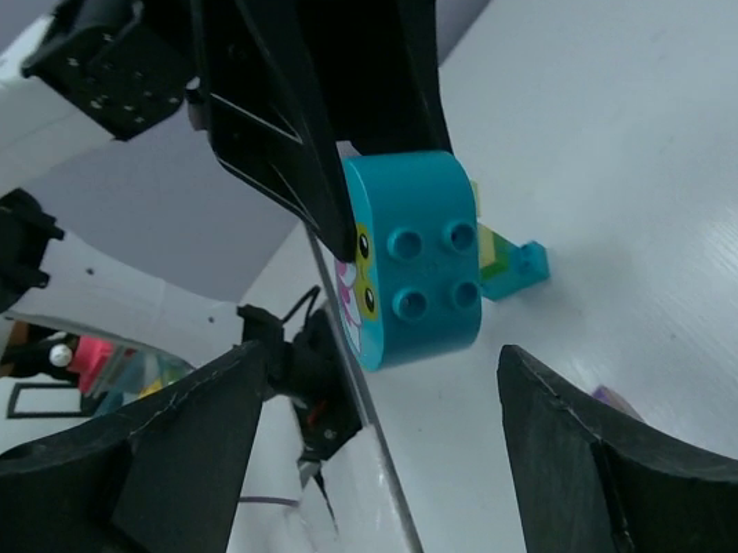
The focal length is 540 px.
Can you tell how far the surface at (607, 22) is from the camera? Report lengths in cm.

~50.8 centimetres.

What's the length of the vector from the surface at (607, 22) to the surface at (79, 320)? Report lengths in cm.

~55.6 centimetres.

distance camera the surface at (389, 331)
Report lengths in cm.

~14.3 centimetres.

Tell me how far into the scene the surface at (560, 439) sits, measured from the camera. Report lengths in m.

~0.086 metres.

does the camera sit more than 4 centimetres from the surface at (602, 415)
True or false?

True.

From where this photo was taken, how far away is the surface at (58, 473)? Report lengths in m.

~0.064 metres.

